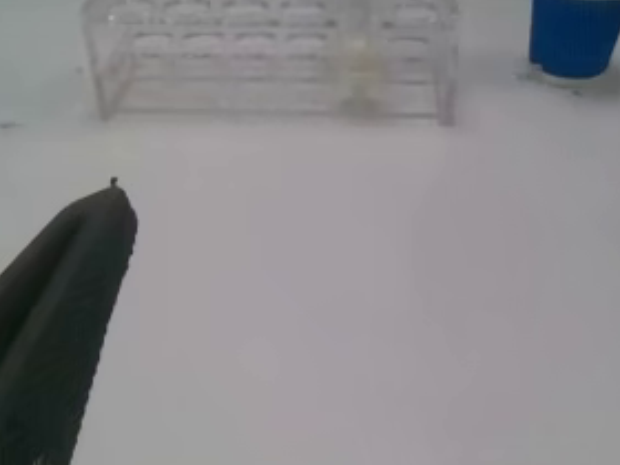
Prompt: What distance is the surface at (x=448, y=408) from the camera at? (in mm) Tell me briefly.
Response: 300 mm from the camera.

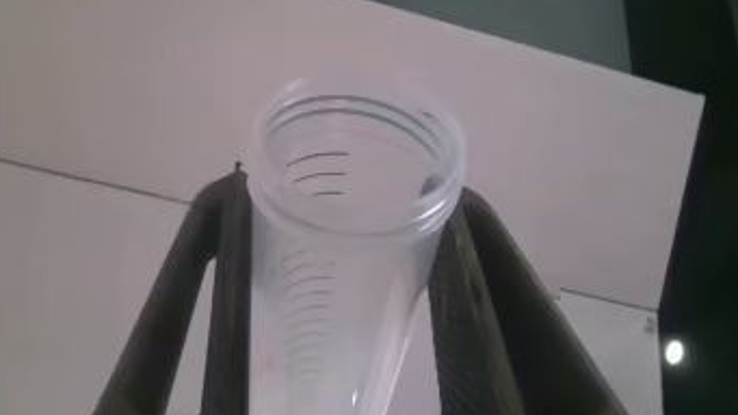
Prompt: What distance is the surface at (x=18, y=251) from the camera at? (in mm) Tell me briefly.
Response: 986 mm from the camera.

